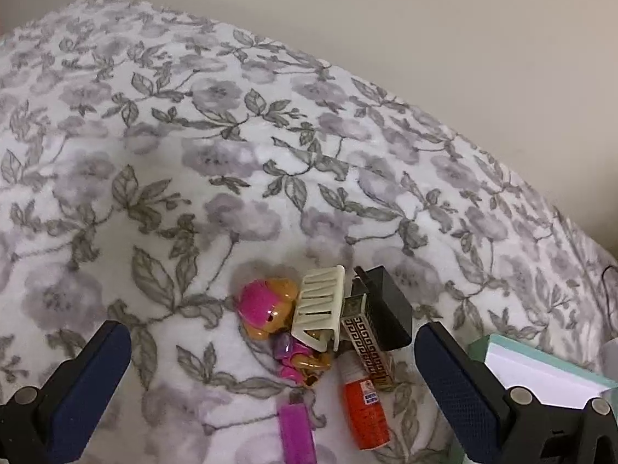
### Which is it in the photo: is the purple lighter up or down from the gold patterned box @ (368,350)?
down

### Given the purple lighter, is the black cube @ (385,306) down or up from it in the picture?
up

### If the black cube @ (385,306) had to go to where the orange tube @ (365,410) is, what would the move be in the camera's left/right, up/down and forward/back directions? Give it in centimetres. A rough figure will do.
1 cm left, 7 cm down, 1 cm back

